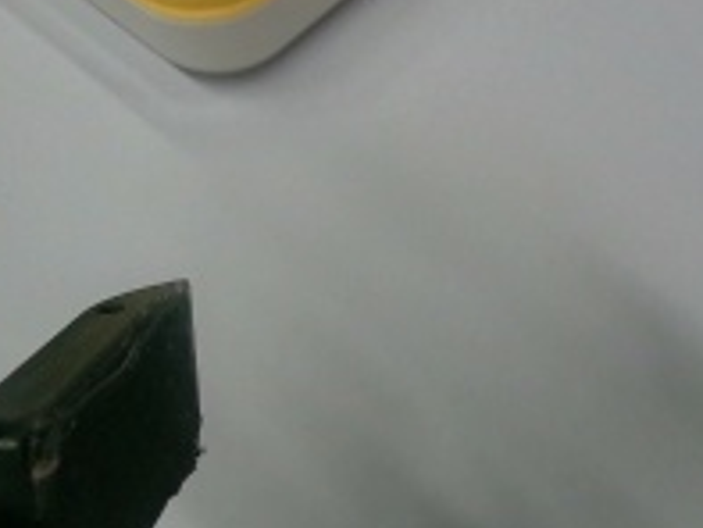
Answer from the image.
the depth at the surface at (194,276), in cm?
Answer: 19.3
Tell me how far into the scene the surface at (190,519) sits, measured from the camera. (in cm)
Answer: 16.6
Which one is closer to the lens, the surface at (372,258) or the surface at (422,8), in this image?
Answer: surface at (372,258)
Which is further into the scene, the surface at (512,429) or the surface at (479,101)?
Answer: surface at (479,101)
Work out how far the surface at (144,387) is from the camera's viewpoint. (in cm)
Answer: 8.1
